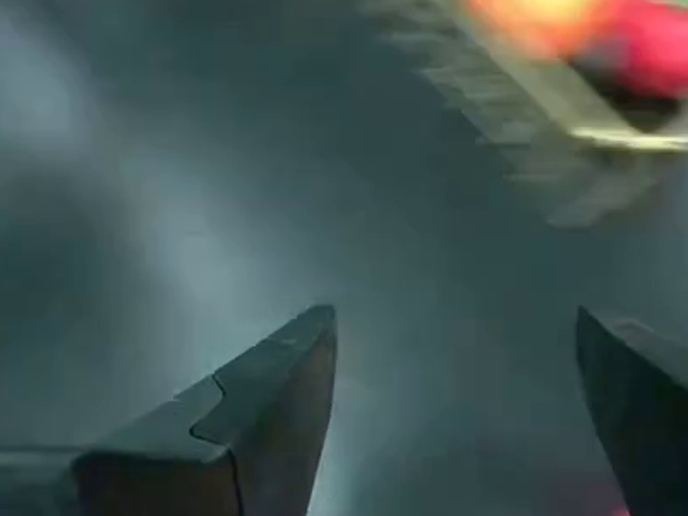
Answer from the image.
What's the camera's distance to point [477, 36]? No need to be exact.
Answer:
12 in
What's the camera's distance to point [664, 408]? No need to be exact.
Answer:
3 in
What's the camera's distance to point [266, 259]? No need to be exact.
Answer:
11 in
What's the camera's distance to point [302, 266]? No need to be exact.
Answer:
11 in
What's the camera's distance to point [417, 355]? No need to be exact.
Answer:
10 in
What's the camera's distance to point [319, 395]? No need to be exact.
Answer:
4 in
